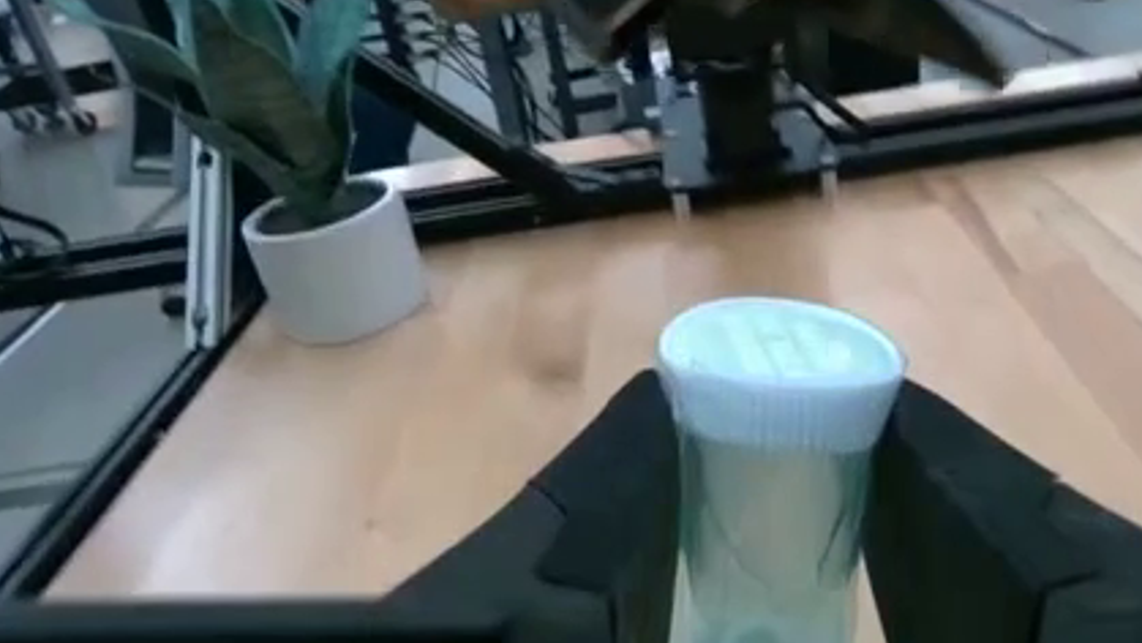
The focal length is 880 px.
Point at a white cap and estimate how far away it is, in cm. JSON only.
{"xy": [780, 366], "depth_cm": 8.9}
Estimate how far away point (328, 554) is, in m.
0.377
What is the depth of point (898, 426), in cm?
8.5
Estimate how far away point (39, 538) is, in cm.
41.1
